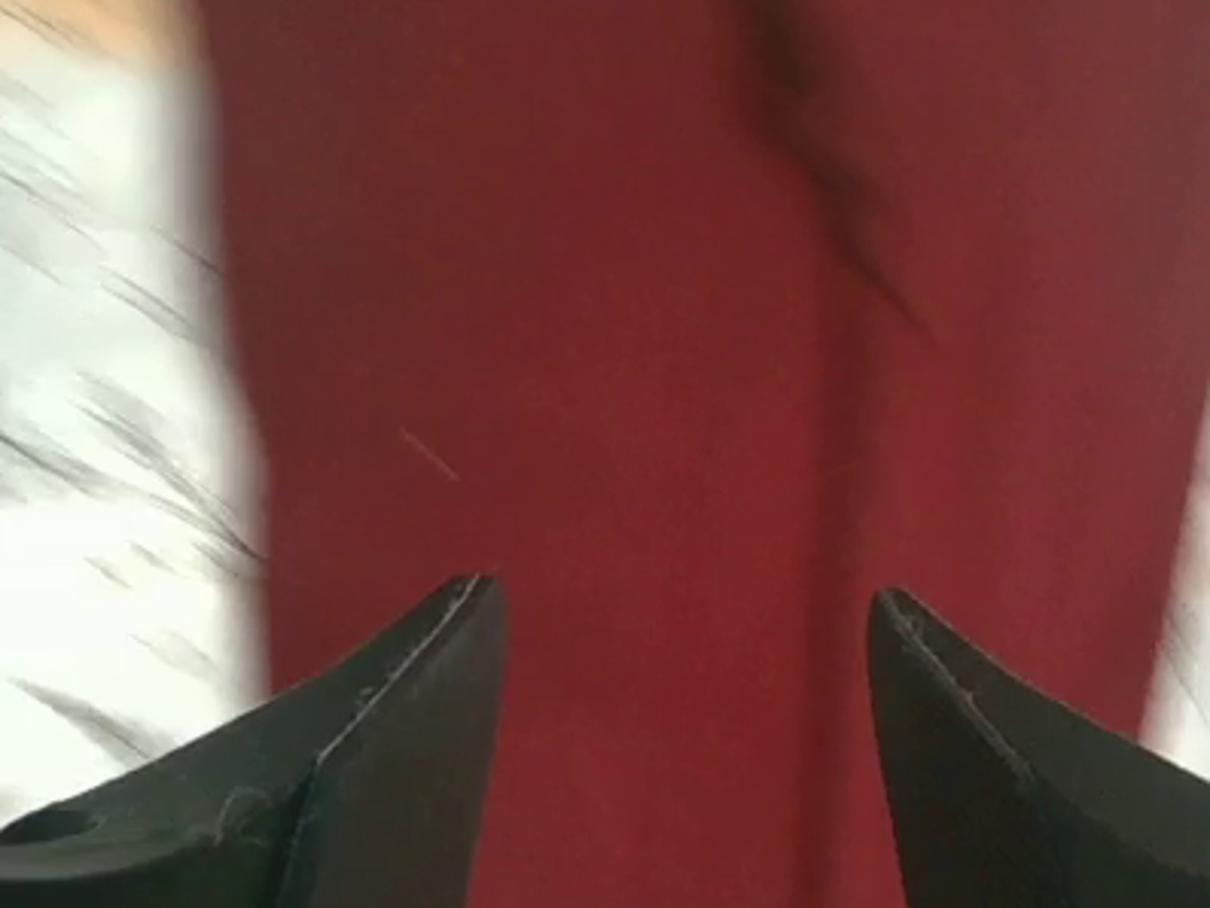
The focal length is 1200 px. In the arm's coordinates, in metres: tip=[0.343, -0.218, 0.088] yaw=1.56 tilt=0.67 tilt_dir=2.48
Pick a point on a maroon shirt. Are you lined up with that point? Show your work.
Maroon shirt: at (745, 336)
Spot straight below the gripper: (523, 461)
Error right in the image ~ 0.040 m
Error up in the image ~ 0.017 m
Image right, in the arm's axes = (cos(yaw), sin(yaw)) = (cos(1.56), sin(1.56)) = (0.011, 1.000)
Image up, in the arm's axes = (-sin(yaw), cos(yaw)) = (-1.000, 0.011)
Move = error right * image right + error up * image up = 0.040 * (0.011, 1.000) + 0.017 * (-1.000, 0.011) = (-0.017, 0.040) m
New position = tip + move = (0.343, -0.218) + (-0.017, 0.040) = (0.326, -0.178) m
Distance to move = sqrt((-0.017)**2 + 0.040**2) = 0.043 m
Lined up (within 0.02 m)? 0.043 >= 0.02, so no
